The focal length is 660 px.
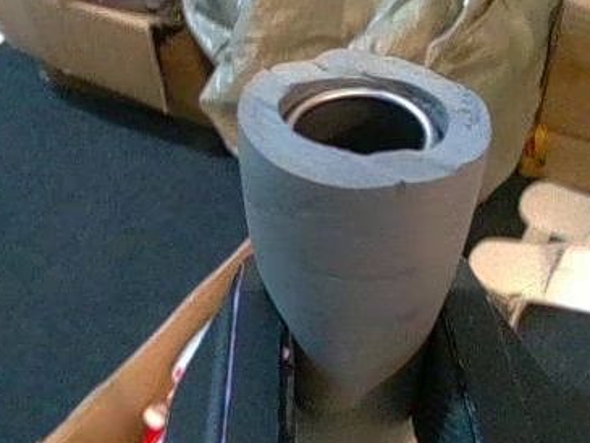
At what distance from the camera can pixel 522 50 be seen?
0.82m

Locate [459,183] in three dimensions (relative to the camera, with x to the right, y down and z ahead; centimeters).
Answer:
(1.6, -0.4, 6.5)

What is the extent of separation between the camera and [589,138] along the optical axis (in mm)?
920

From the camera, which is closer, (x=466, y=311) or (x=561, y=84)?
(x=466, y=311)

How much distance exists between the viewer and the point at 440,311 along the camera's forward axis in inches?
3.08

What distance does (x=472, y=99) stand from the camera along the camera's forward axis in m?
0.08

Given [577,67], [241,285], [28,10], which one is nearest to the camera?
[241,285]

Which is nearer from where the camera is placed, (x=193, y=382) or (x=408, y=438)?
(x=193, y=382)

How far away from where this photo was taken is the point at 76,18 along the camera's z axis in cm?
107.8

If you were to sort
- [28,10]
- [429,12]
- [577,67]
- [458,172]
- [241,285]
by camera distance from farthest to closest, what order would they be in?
[28,10] > [577,67] > [429,12] > [241,285] > [458,172]

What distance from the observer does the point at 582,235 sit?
96.3 centimetres

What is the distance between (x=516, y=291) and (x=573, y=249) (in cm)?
10.9

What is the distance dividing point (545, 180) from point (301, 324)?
1.03m

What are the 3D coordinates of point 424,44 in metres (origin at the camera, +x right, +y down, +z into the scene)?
(0.149, -0.205, 0.736)

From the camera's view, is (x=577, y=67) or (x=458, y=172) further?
(x=577, y=67)

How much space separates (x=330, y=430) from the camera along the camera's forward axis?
92 mm

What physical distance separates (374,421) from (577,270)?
0.93 m

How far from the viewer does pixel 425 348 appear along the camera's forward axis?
8.0cm

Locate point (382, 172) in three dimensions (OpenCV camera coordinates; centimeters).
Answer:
(0.8, -0.5, 6.2)

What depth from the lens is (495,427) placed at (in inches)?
2.67

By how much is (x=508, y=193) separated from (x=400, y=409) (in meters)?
1.00

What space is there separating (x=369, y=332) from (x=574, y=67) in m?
0.88

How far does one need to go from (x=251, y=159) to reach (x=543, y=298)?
931 millimetres
